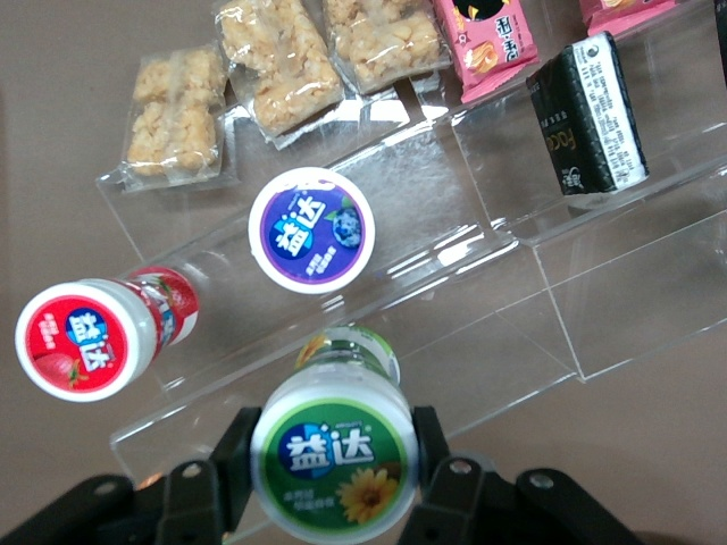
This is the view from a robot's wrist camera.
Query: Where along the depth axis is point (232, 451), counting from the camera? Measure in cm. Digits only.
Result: 11.7
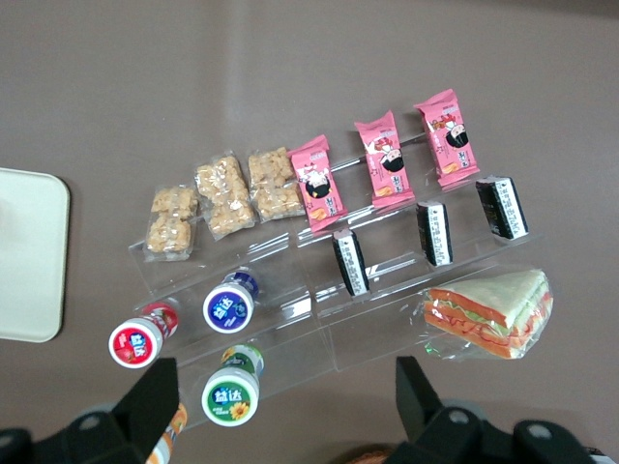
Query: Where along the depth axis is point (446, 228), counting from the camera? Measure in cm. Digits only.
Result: 44.2
